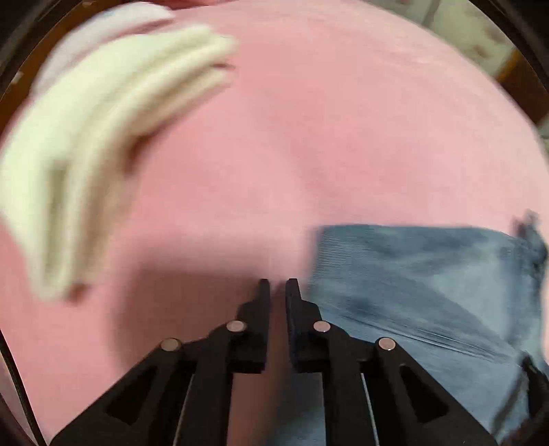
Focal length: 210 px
How far into the scene is the surface at 214,338, counting from the camera? In inches, please. No need to be exact. Number only.
3
How far into the scene is the surface at 276,291, counting from the camera? In inches, please. No need to be exact. Number only.
4
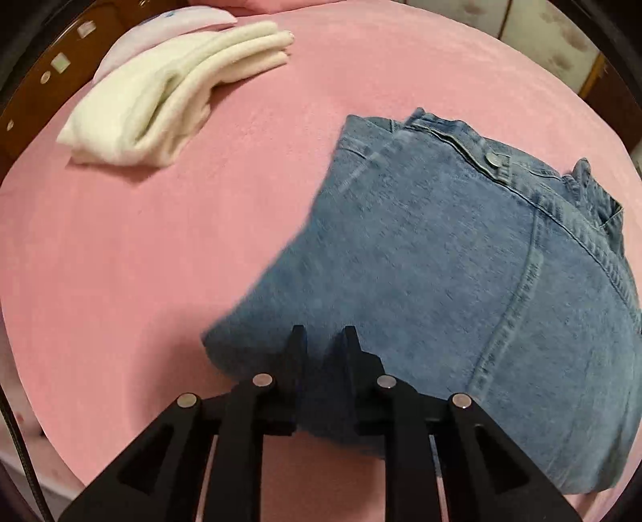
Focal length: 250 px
How far into the scene is the surface at 242,186, counting from the camera? In inches, please. No need to be exact. Number only.
8
How far into the scene is the surface at 373,166, counting from the camera? In inches, please. No need to be exact. Number only.
8
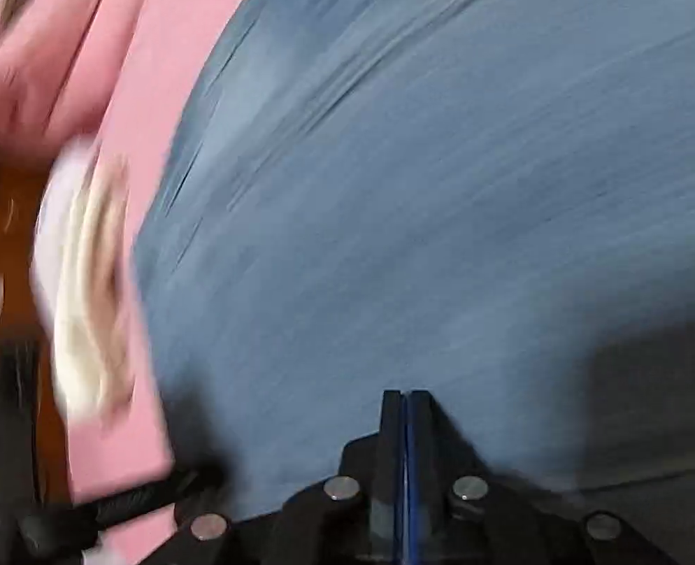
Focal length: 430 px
How far into the scene is the surface at 398,523, counting from the camera? In inches, please. No need to be exact. Number only.
3
How far into the scene is the surface at 219,122, counting from the camera? In inches, please. No need to be exact. Number only.
8
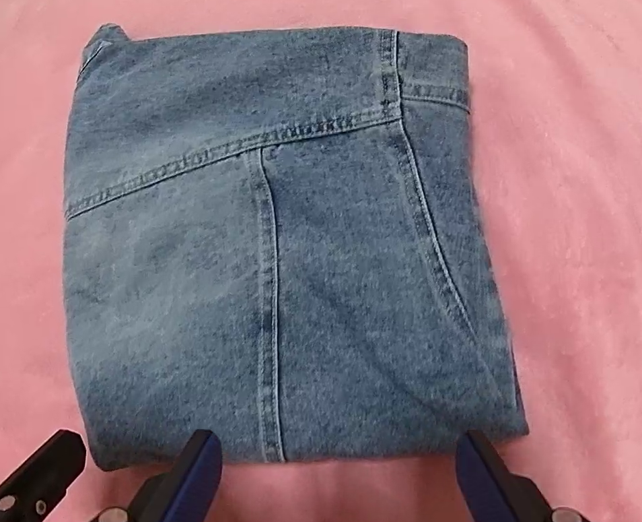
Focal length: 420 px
How far into the scene is the surface at 394,335, counting from the camera? In inches, please. No need to be exact. Number only.
8
How far into the scene is the surface at 231,366, counting from the camera? In inches, please. No need to be exact. Number only.
8
